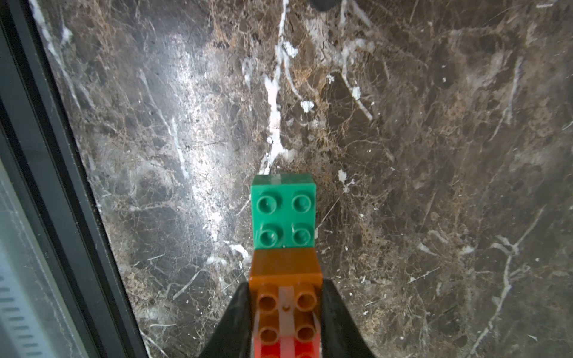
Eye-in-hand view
Distance of the orange brick located at (285, 268) from the lens?
90 mm
Where along the depth axis is pixel (173, 200), counting from the camera?
177 mm
The green brick located at (283, 211) is how far from the camera?
99 mm
Estimate how far from the lens pixel (340, 27) is.
147 mm
